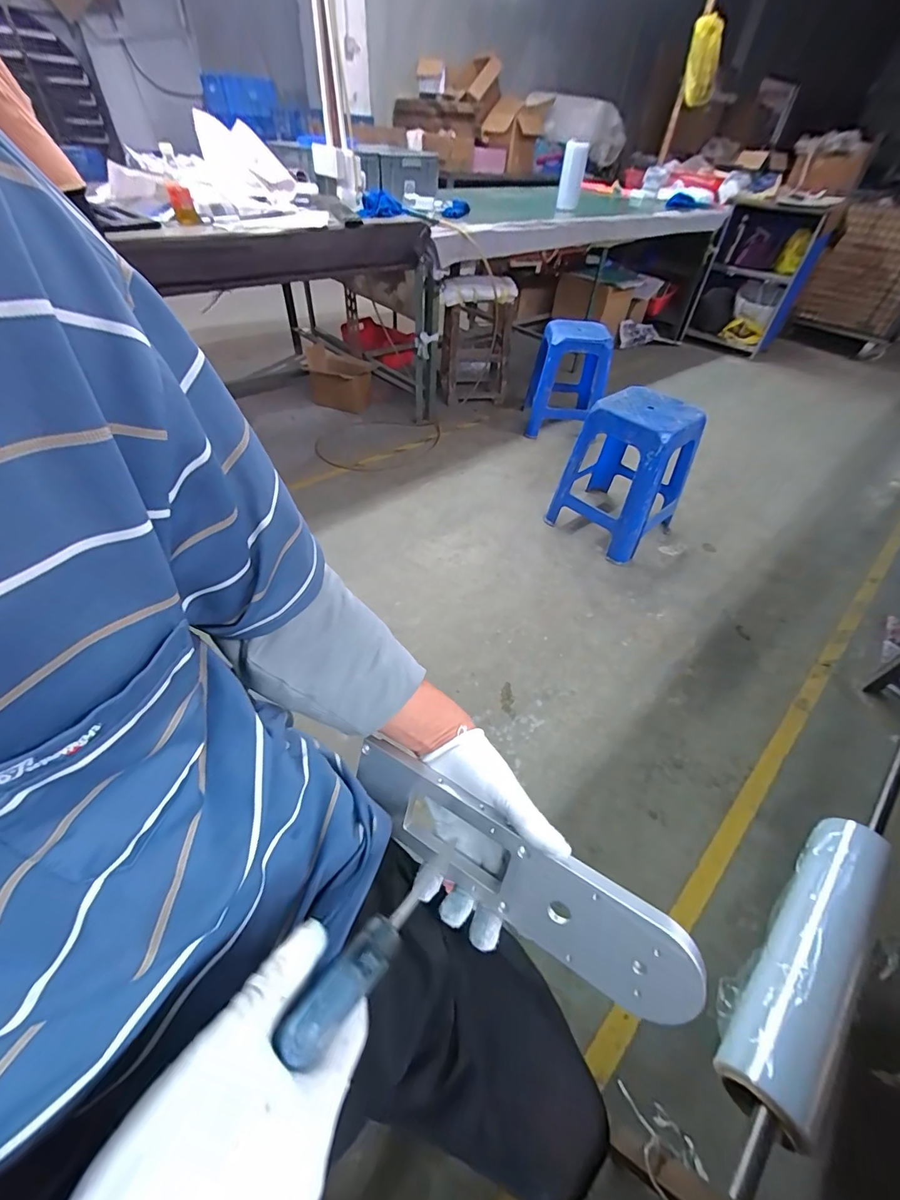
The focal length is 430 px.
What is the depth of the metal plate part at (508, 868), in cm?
35.4
